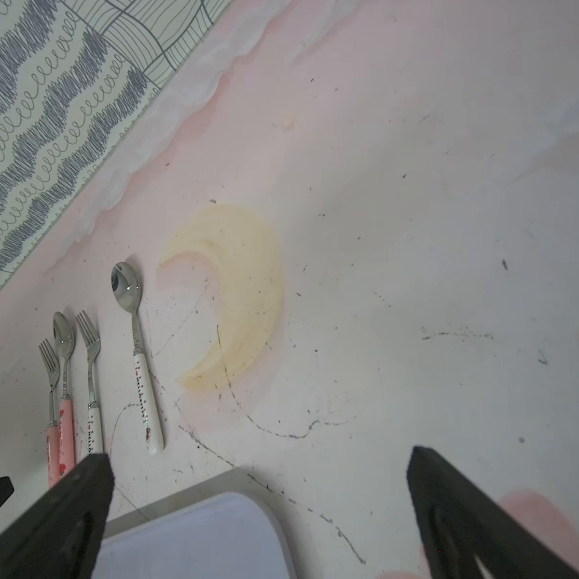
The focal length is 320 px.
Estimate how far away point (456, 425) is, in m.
0.161
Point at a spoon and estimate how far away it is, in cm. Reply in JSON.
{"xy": [127, 288], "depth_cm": 32.5}
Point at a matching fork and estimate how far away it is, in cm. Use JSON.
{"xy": [88, 330], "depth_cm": 36.8}
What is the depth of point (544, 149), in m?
0.166
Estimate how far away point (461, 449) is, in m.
0.158
